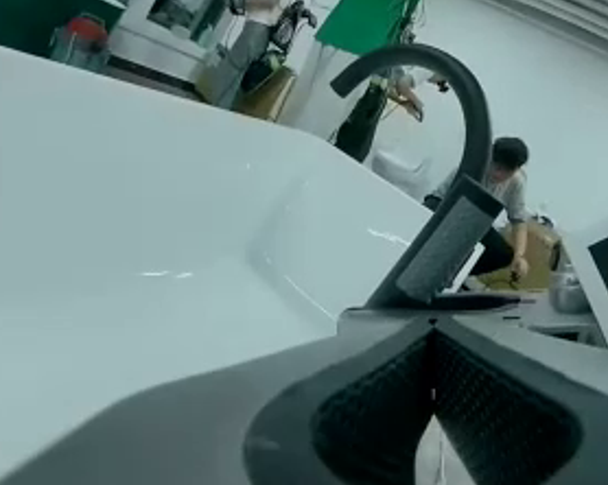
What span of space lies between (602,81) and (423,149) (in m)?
2.07

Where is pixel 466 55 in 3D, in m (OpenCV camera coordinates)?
(1.653, -1.986, 2.831)

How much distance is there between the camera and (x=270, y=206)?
115.2 cm

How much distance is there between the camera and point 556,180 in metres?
2.52

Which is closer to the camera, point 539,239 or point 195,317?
point 195,317

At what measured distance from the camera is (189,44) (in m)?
2.89

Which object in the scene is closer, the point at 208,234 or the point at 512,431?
the point at 512,431

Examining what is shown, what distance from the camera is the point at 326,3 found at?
3.31m

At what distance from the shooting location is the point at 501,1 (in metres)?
2.45

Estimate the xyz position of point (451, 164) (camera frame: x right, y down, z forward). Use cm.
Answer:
(151.4, -78.3, 314.6)

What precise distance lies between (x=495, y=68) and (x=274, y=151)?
2.98 metres

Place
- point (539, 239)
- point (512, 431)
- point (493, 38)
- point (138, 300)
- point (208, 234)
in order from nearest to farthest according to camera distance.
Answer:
point (512, 431)
point (138, 300)
point (208, 234)
point (539, 239)
point (493, 38)

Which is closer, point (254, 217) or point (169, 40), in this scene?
point (254, 217)

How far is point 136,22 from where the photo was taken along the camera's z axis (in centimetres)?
244.3

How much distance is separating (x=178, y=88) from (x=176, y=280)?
2752 millimetres

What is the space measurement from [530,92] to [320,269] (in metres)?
2.97

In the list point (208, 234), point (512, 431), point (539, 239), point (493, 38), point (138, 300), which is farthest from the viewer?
point (493, 38)

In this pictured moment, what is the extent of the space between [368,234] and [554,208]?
103.46 inches

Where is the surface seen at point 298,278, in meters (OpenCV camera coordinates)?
(-0.020, 0.121, 1.171)

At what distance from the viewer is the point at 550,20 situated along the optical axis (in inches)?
85.97

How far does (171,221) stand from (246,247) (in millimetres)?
317

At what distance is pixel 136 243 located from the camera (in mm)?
848

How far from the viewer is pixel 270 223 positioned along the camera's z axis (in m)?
1.19
